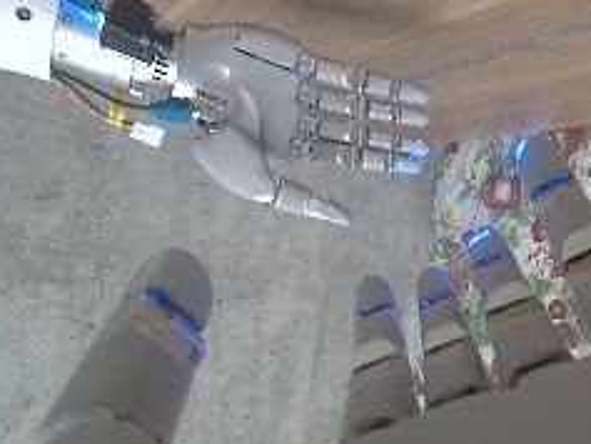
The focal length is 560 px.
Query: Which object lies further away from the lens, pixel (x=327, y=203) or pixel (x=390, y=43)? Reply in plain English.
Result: When pixel (x=327, y=203) and pixel (x=390, y=43) are compared by camera distance, the farther is pixel (x=390, y=43).
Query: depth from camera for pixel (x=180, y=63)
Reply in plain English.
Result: As far as I can tell, pixel (x=180, y=63) is 45.0 centimeters from the camera.
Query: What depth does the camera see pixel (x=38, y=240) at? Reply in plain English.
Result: Pixel (x=38, y=240) lies at roughly 87.2 centimeters from the camera.
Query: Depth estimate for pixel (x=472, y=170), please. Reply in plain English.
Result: Measured from the camera, pixel (x=472, y=170) is 98.1 centimeters away.
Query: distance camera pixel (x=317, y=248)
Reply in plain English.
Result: Pixel (x=317, y=248) appears at a camera distance of 101.9 centimeters.
